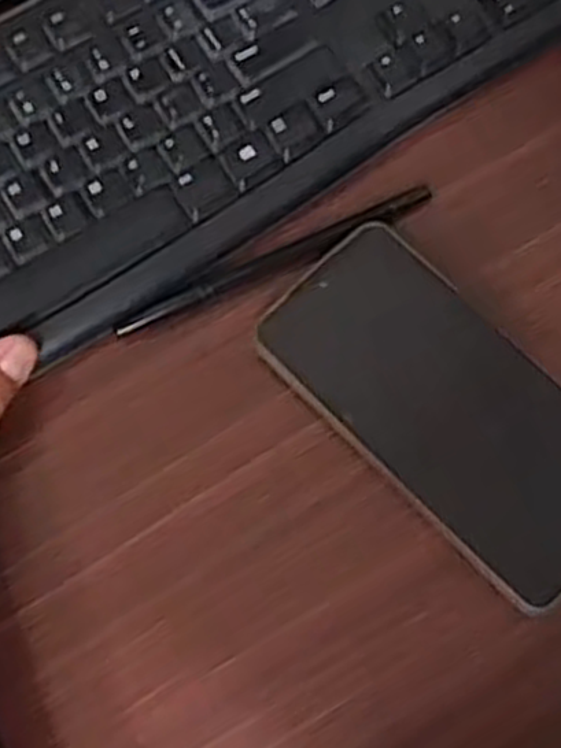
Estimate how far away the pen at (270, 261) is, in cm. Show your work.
Edge pixels: (117, 325), (431, 189)
Real span across the line of sight ≈ 14.5 cm
Apparent span = sqrt((431 - 117)^2 + (325 - 189)^2) = 342 px
Focal length ≈ 1010 px
Depth = focal length * real span / apparent span = 1010 * 14.5 / 342 = 42.8 cm
